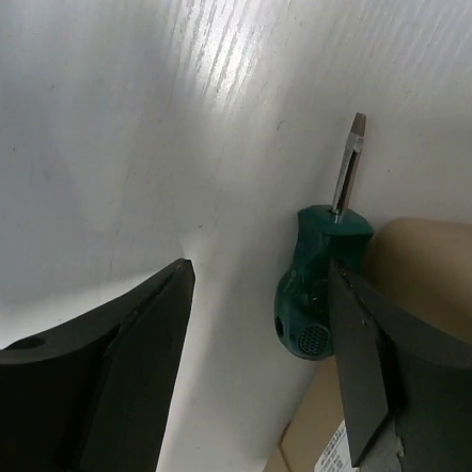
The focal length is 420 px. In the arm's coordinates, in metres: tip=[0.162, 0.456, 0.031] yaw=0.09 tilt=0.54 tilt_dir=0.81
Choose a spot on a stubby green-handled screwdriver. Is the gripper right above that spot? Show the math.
Stubby green-handled screwdriver: pixel (311, 274)
Spot straight below the gripper: (245, 247)
Error right in the picture ≈ 0.019 m
Error up in the picture ≈ -0.004 m
Picture right, in the arm's axes = (cos(yaw), sin(yaw)) = (cos(0.09), sin(0.09)) = (0.996, 0.090)
Picture up, in the arm's axes = (-sin(yaw), cos(yaw)) = (-0.090, 0.996)
Move = error right × picture right + error up × picture up = 0.019 × (0.996, 0.090) + (-0.004) × (-0.090, 0.996) = (0.019, -0.002) m
Goal = tip + move = (0.162, 0.456) + (0.019, -0.002) = (0.181, 0.454) m
Length of the move = √(0.019² + (-0.002)²) = 0.019 m
Lined up (within 0.02 m)? 0.019 < 0.02, so yes
